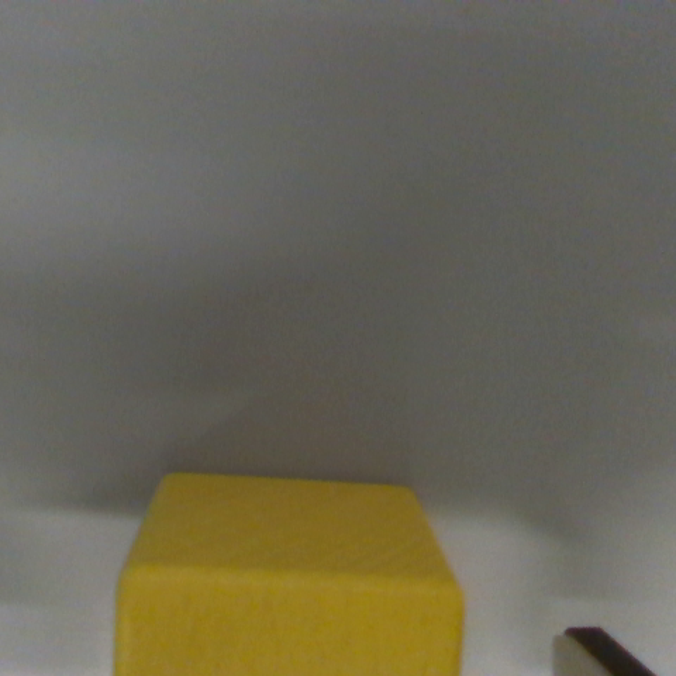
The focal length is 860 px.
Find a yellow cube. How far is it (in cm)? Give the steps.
Position in the image: (252, 576)
Edges: (121, 574), (452, 574)
Size in the image = 452 - 121 = 331 px
Actual size: about 4.2 cm
Depth = focal length * actual size / size in the image = 860 * 4.2 / 331 = 10.9 cm
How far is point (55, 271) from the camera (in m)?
0.143
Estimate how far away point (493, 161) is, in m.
0.140
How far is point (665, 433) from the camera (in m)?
0.145
